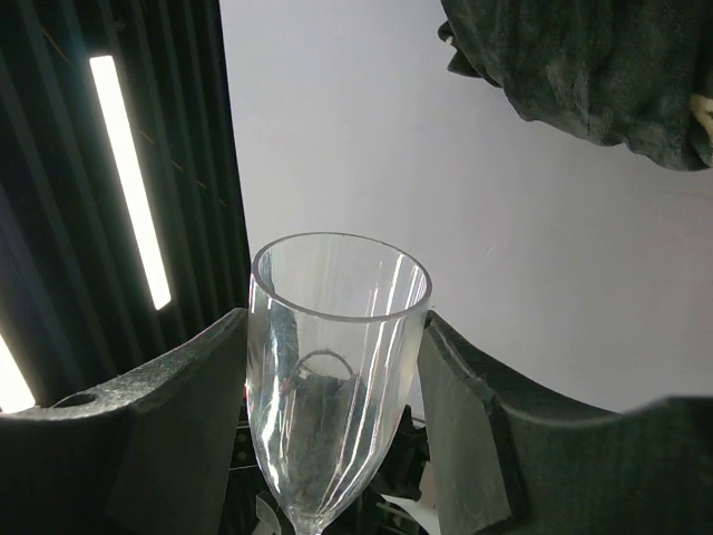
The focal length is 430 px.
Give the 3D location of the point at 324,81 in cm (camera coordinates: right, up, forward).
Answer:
(-4.3, 27.3, 64.6)

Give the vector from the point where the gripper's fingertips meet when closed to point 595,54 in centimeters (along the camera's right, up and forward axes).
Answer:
(16.0, 15.3, 12.3)

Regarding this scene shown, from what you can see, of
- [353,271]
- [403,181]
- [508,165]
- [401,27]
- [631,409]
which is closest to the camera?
[353,271]

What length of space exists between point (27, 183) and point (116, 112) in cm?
46.8

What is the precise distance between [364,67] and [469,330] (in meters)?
0.468

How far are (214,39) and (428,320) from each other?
8.171 feet

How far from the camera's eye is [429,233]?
70.8 centimetres

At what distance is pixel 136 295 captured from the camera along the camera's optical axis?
221.7 cm

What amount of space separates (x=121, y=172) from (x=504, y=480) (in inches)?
86.48

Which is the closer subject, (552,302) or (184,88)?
(552,302)

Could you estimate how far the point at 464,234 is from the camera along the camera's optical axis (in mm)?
685

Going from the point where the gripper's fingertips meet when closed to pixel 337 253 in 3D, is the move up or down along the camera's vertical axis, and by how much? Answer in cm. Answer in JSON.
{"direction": "up", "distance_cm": 2.3}

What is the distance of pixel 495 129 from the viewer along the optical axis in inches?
23.33

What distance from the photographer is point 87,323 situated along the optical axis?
6.517 ft

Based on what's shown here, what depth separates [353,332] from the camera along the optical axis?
11.2cm

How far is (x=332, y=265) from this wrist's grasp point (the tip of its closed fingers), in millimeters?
20

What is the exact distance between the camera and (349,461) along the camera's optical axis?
13.3 centimetres

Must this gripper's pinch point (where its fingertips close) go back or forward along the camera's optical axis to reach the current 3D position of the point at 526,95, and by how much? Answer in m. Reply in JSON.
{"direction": "forward", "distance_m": 0.202}

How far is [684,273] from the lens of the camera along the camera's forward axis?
0.591 meters

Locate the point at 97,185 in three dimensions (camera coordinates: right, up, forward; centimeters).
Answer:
(-109.2, 33.7, 183.5)

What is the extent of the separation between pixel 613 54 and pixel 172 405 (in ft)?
1.030

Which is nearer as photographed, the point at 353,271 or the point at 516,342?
the point at 353,271

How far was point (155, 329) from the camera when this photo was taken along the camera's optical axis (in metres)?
2.404

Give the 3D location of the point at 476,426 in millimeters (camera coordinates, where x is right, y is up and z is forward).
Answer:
(22, -28, 76)

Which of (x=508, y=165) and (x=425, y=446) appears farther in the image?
(x=508, y=165)

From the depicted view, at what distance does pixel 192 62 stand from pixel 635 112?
224.4 cm

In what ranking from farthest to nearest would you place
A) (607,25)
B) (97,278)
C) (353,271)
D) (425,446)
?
(97,278) > (425,446) > (607,25) > (353,271)
